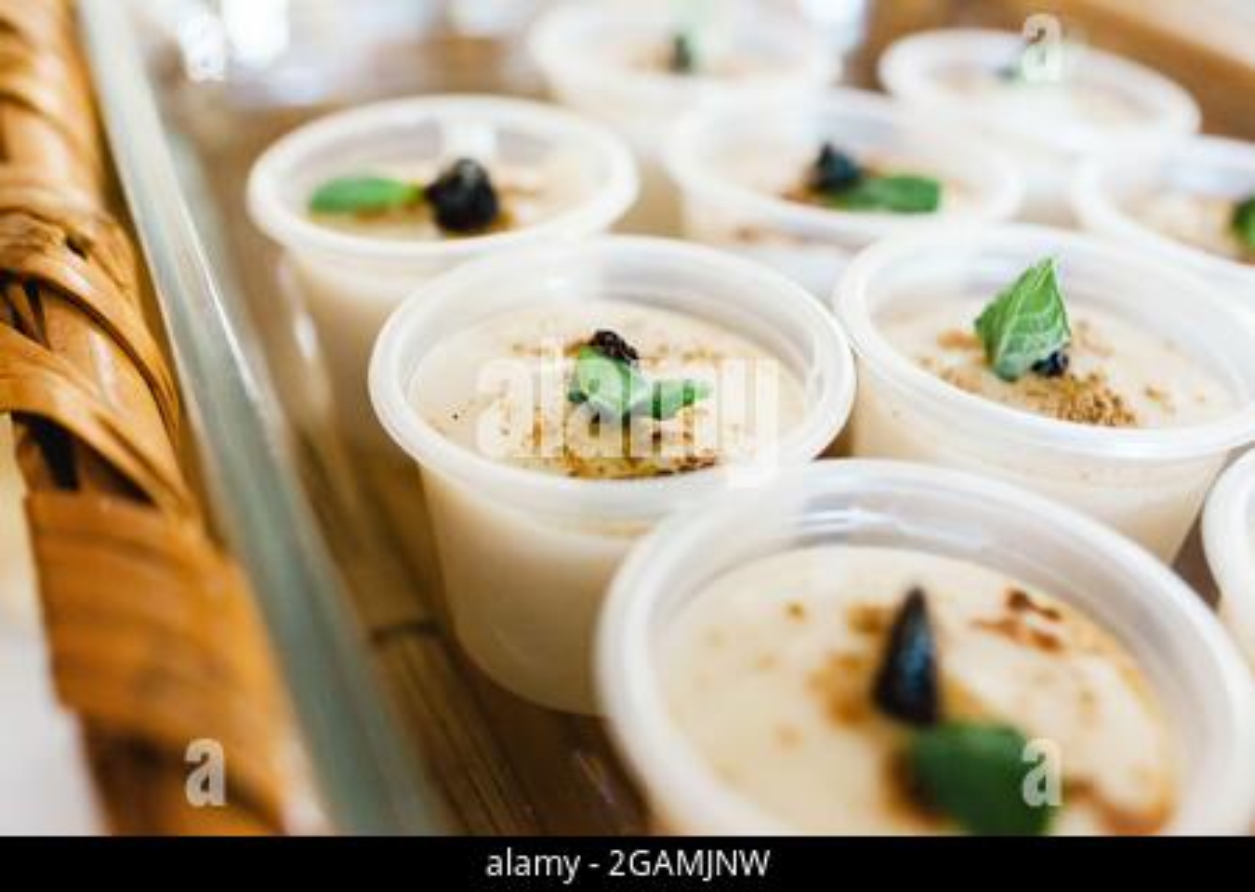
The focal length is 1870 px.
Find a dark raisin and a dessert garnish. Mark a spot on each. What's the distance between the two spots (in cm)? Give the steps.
Dark raisin: at (910, 667), depth: about 22.2 cm
Dessert garnish: at (952, 745), depth: about 21.4 cm
Offset in the image plane: about 0.9 cm
Depth offset = 22.2 - 21.4 = 0.8 cm
Straight-line distance = sqrt(offset in the image plane^2 + depth offset^2) = sqrt(0.9^2 + 0.8^2) = 1.2 cm
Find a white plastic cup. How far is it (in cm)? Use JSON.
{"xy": [578, 522], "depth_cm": 25.4}
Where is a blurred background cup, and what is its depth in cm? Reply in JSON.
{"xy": [782, 154], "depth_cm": 38.0}
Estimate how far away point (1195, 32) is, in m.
0.391
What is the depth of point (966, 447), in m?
0.276
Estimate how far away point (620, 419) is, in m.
0.267
